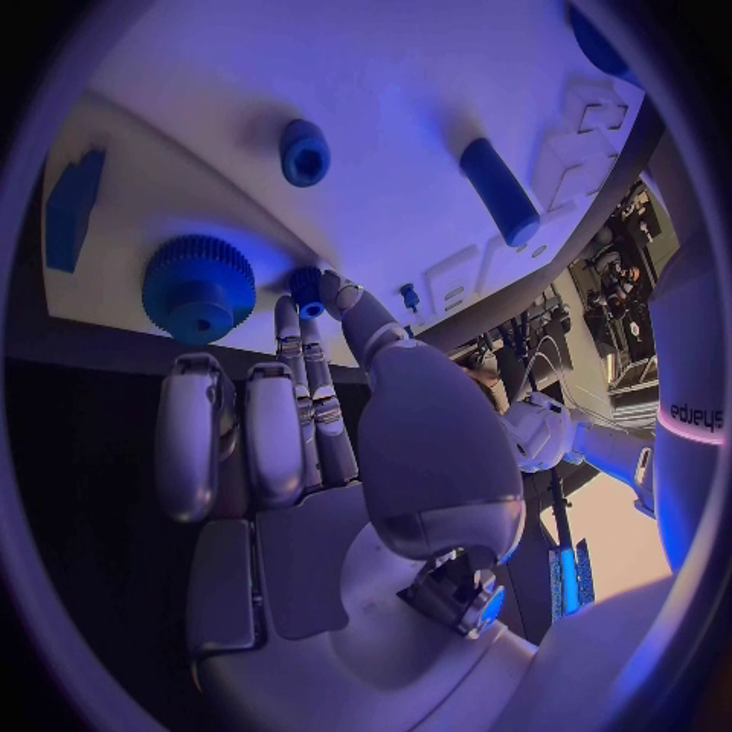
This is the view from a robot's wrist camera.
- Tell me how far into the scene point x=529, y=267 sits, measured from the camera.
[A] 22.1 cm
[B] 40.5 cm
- A
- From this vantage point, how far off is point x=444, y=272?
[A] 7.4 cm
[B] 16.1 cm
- B
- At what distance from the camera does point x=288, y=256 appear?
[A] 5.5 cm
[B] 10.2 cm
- B
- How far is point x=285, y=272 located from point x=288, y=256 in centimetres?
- 1.1 cm
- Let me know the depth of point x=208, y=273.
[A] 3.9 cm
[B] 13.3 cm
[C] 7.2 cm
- C
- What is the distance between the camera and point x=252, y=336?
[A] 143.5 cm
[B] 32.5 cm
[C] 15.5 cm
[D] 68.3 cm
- C
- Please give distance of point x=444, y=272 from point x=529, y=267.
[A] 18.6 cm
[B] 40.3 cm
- A
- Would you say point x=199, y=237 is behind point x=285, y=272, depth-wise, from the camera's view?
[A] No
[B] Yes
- A
